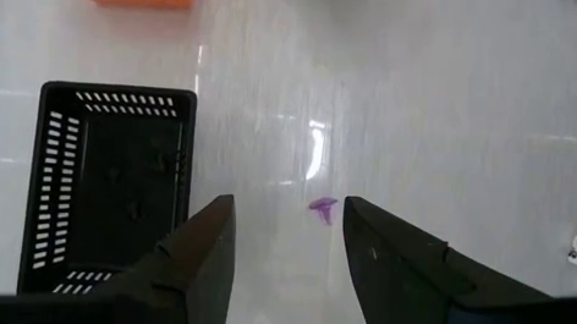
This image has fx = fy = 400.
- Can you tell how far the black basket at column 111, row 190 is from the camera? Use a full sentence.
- In this image, the depth of the black basket at column 111, row 190 is roughly 31.8 centimeters.
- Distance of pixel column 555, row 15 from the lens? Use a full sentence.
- The distance from the camera to pixel column 555, row 15 is 39.2 centimeters.
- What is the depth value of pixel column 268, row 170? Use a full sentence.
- The distance from the camera to pixel column 268, row 170 is 34.4 centimeters.
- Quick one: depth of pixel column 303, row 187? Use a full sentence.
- From the viewpoint of this photo, pixel column 303, row 187 is 34.7 centimeters away.
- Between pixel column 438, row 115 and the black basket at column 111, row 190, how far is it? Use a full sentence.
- The straight-line distance between the black basket at column 111, row 190 and pixel column 438, row 115 is 29.4 centimeters.
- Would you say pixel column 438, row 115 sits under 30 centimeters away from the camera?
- Nope.
